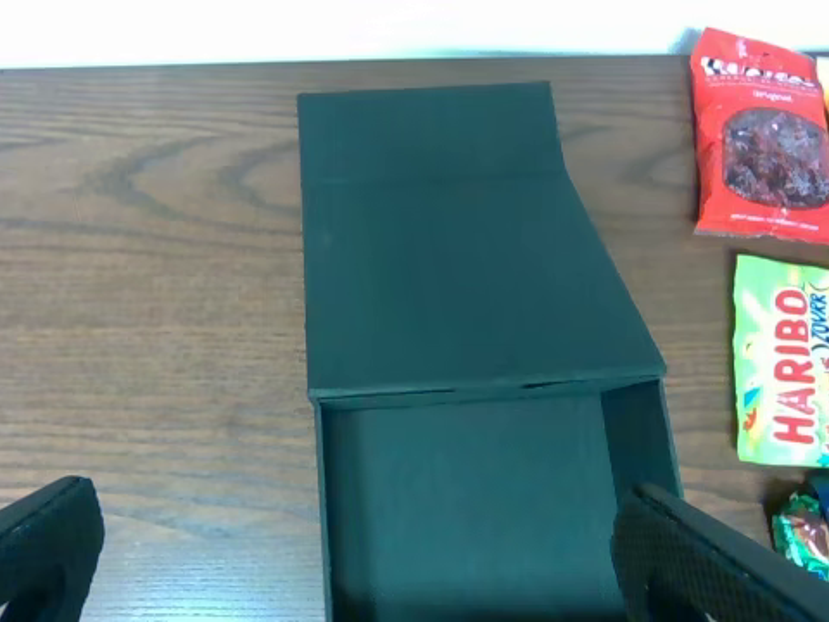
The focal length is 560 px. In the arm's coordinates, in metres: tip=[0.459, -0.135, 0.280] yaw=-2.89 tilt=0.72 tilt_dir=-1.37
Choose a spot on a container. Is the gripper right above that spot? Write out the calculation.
Container: pixel (468, 296)
Spot straight below the gripper: (330, 474)
Error right in the picture ≈ 0.082 m
Error up in the picture ≈ 0.108 m
Picture right, in the arm's axes = (cos(yaw), sin(yaw)) = (cos(-2.89), sin(-2.89)) = (-0.969, -0.249)
Picture up, in the arm's axes = (-sin(yaw), cos(yaw)) = (0.249, -0.969)
Move = error right × picture right + error up × picture up = 0.082 × (-0.969, -0.249) + 0.108 × (0.249, -0.969) = (-0.053, -0.125) m
Goal = tip + move = (0.459, -0.135) + (-0.053, -0.125) = (0.406, -0.260) m
Length of the move = √((-0.053)² + (-0.125)²) = 0.136 m
Lined up (within 0.02 m)? 0.136 ≥ 0.02, so no
